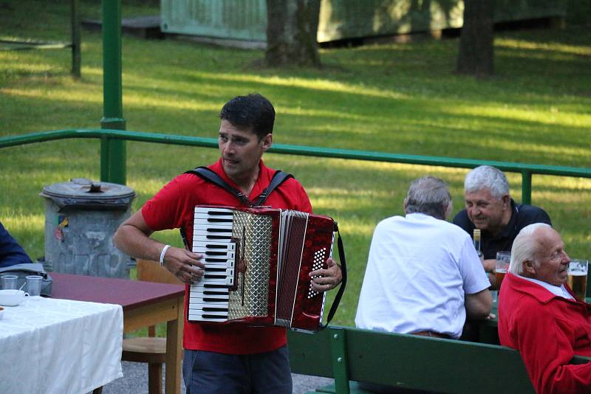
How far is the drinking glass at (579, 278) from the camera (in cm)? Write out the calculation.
Opposite edges: (580, 259), (578, 300)
Physical size ≈ 21.1 cm
Apparent size = √((580 - 578)² + (300 - 259)²) = 41 px
Focal length ≈ 2210 px
Distance from the camera = focal length · physical size / apparent size = 2210 · 21.1 / 41 = 1137.3 cm
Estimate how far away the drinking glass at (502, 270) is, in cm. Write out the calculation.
Opposite edges: (503, 251), (497, 289)
Physical size ≈ 21.0 cm
Apparent size = √((503 - 497)² + (289 - 251)²) = 38 px
Distance from the camera = focal length · physical size / apparent size = 2210 · 21.0 / 38 = 1221.3 cm
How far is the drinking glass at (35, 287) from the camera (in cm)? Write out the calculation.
Opposite edges: (34, 275), (34, 296)
Physical size ≈ 9.6 cm
Apparent size = 296 - 275 = 21 px
Distance from the camera = focal length · physical size / apparent size = 2210 · 9.6 / 21 = 1010.3 cm
